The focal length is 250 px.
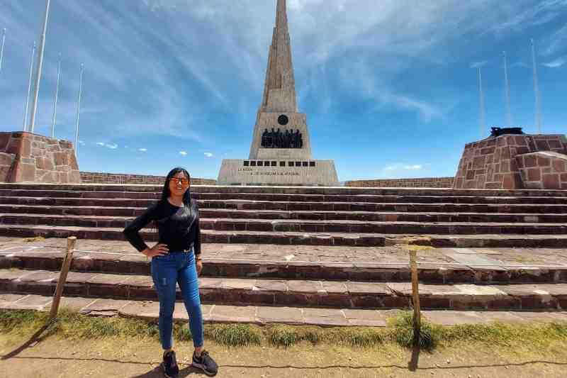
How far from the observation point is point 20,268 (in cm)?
395

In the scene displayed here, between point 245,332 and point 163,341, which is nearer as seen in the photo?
point 163,341

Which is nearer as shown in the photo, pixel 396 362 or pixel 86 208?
pixel 396 362

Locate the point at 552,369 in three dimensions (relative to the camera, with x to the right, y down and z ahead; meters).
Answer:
(2.38, 1.59, 2.19)

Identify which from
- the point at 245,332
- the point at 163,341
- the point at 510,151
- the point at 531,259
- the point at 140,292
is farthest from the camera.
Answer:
the point at 510,151

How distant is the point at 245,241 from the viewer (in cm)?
518

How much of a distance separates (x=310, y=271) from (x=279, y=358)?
1.51 meters

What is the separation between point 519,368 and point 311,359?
1.85 meters

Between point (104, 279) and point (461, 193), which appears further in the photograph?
point (461, 193)

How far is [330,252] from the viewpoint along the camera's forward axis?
4500mm

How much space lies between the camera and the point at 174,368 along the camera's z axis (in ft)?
6.70

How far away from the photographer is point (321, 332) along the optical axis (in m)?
2.61

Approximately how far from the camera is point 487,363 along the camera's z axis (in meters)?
2.25

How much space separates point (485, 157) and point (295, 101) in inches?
472

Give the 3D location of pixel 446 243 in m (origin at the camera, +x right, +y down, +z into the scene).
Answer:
(3.31, 1.11, 5.00)

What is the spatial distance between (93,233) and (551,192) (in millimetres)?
12342

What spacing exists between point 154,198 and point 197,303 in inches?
223

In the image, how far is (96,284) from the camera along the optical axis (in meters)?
3.42

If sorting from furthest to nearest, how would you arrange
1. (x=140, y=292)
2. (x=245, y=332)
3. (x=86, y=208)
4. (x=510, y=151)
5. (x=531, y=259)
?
(x=510, y=151) > (x=86, y=208) > (x=531, y=259) > (x=140, y=292) > (x=245, y=332)

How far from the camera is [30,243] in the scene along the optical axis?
480 cm

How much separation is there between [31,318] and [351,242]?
4.83 metres

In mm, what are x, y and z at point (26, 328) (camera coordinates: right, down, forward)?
(-2774, 1508, 2664)

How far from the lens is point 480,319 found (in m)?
2.89
